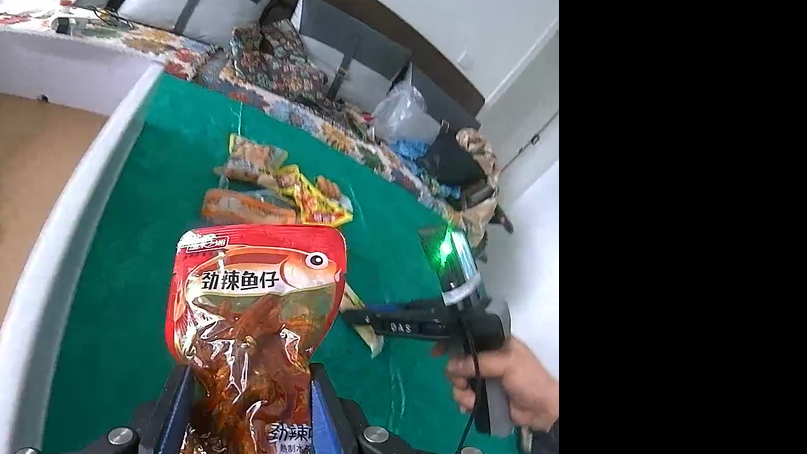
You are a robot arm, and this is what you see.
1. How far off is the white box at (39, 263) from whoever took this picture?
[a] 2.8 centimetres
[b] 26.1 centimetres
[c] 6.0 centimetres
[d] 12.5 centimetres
[d]
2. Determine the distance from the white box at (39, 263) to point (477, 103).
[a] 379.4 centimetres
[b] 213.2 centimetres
[b]
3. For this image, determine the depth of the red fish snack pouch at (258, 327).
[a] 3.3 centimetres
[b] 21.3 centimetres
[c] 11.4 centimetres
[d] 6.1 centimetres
[c]
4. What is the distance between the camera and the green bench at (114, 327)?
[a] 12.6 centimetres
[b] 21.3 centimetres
[b]
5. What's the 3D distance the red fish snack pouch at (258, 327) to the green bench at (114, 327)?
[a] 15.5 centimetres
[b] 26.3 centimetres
[a]
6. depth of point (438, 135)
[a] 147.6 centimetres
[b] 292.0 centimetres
[a]
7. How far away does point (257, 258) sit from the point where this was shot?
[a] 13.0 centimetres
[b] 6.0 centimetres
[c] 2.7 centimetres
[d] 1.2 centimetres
[a]
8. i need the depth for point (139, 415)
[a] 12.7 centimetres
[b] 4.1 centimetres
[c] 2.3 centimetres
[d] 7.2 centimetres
[d]
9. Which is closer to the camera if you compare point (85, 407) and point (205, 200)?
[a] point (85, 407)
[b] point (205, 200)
[a]
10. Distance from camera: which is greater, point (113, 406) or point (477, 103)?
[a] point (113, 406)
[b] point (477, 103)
[b]
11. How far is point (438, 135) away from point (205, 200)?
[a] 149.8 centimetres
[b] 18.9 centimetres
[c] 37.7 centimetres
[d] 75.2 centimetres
[a]
